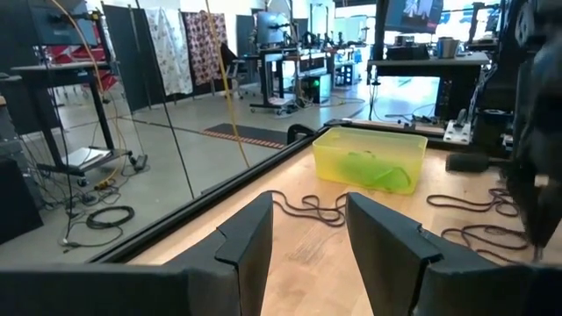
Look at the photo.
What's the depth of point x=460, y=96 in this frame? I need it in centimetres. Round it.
113 cm
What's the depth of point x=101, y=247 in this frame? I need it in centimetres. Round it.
168 cm
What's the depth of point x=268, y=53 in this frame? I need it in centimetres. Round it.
433 cm
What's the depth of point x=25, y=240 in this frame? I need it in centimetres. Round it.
179 cm
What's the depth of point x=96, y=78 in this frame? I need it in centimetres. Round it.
252 cm
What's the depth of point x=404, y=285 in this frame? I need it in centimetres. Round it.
7 cm
